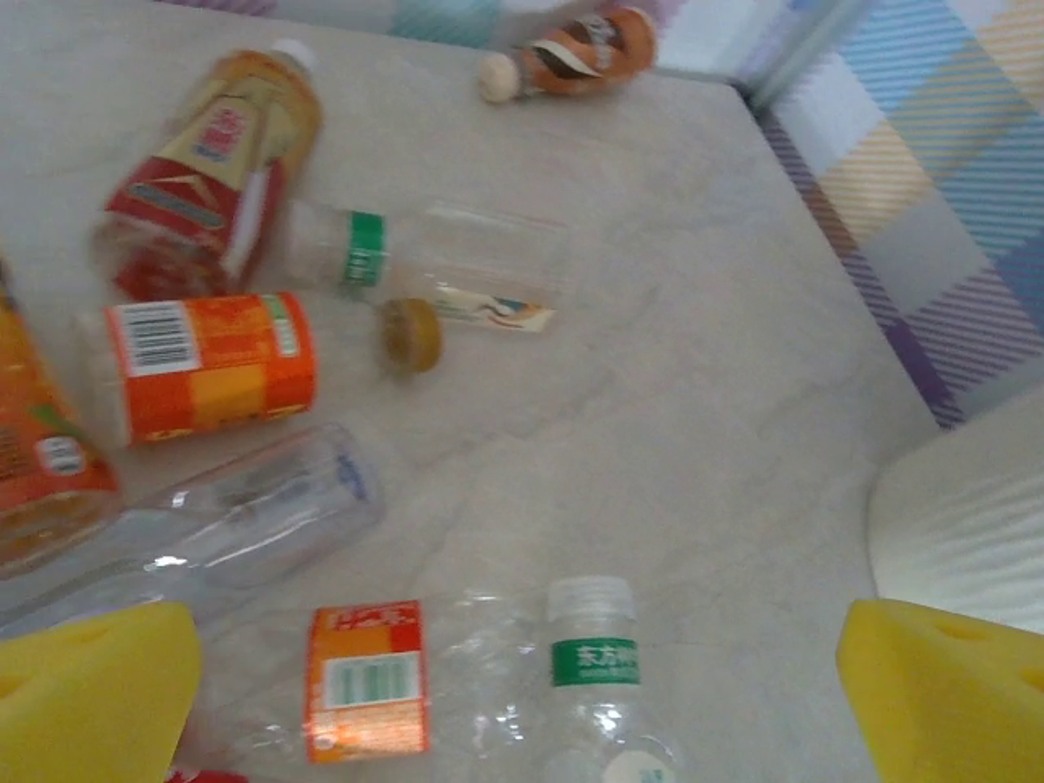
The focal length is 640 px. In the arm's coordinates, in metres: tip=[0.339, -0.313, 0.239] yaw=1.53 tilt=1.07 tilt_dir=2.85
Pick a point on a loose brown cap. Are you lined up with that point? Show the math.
Loose brown cap: at (411, 331)
Spot straight below the gripper: (323, 725)
Gap right in the picture ≈ 0.019 m
Gap up in the picture ≈ 0.179 m
Picture right, in the arm's axes = (cos(yaw), sin(yaw)) = (cos(1.53), sin(1.53)) = (0.041, 0.999)
Picture up, in the arm's axes = (-sin(yaw), cos(yaw)) = (-0.999, 0.041)
Move = gap right × picture right + gap up × picture up = 0.019 × (0.041, 0.999) + 0.179 × (-0.999, 0.041) = (-0.178, 0.026) m
Target = tip + move = (0.339, -0.313) + (-0.178, 0.026) = (0.161, -0.287) m
Length of the move = √((-0.178)² + 0.026²) = 0.180 m
Lined up (within 0.02 m)? 0.180 ≥ 0.02, so no
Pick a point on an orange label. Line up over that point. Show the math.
Orange label: at (367, 677)
Spot straight below the gripper: (323, 725)
Gap right in the picture ≈ 0.012 m
Gap up in the picture ≈ 0.016 m
Picture right, in the arm's axes = (cos(yaw), sin(yaw)) = (cos(1.53), sin(1.53)) = (0.041, 0.999)
Picture up, in the arm's axes = (-sin(yaw), cos(yaw)) = (-0.999, 0.041)
Move = gap right × picture right + gap up × picture up = 0.012 × (0.041, 0.999) + 0.016 × (-0.999, 0.041) = (-0.015, 0.013) m
Target = tip + move = (0.339, -0.313) + (-0.015, 0.013) = (0.324, -0.300) m
Length of the move = √((-0.015)² + 0.013²) = 0.01985 m
Lined up before moving (within 0.02 m)? 0.01985 < 0.02, so yes
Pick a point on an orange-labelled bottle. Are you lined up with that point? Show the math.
Orange-labelled bottle: at (212, 362)
Spot straight below the gripper: (323, 725)
Gap right in the picture ≈ -0.064 m
Gap up in the picture ≈ 0.128 m
Picture right, in the arm's axes = (cos(yaw), sin(yaw)) = (cos(1.53), sin(1.53)) = (0.041, 0.999)
Picture up, in the arm's axes = (-sin(yaw), cos(yaw)) = (-0.999, 0.041)
Move = gap right × picture right + gap up × picture up = -0.064 × (0.041, 0.999) + 0.128 × (-0.999, 0.041) = (-0.130, -0.059) m
Target = tip + move = (0.339, -0.313) + (-0.130, -0.059) = (0.209, -0.372) m
Length of the move = √((-0.130)² + (-0.059)²) = 0.143 m
Lined up (within 0.02 m)? 0.143 ≥ 0.02, so no
